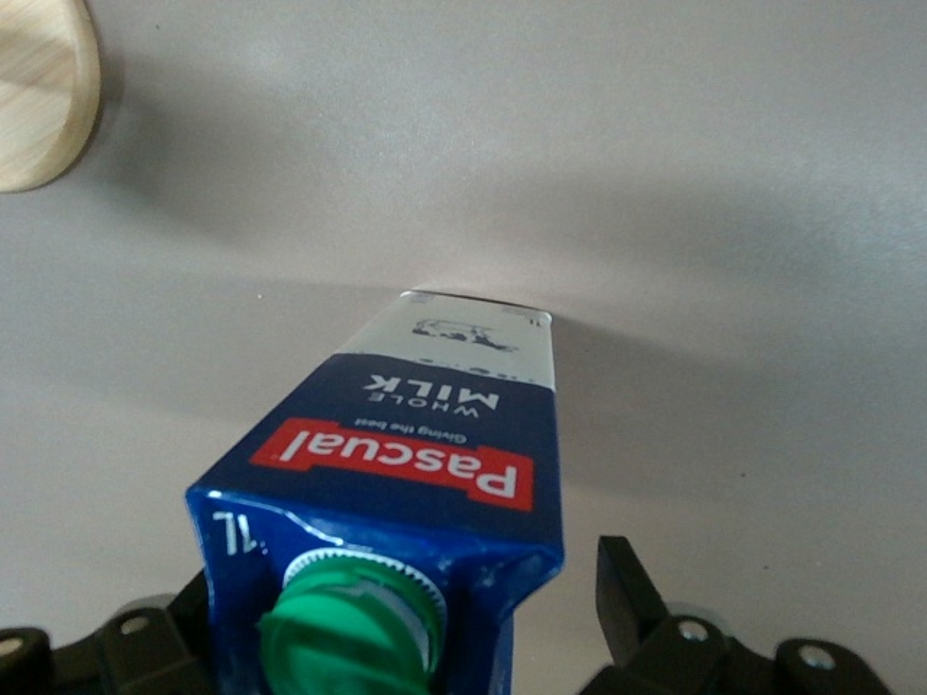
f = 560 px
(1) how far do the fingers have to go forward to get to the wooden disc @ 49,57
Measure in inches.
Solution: 4.4 in
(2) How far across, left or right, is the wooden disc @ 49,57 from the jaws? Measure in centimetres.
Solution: Left 18.4 cm
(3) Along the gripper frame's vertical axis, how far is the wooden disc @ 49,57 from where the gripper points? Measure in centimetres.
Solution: Up 19.1 cm
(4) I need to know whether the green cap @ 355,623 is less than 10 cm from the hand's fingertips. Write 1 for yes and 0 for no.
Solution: 1
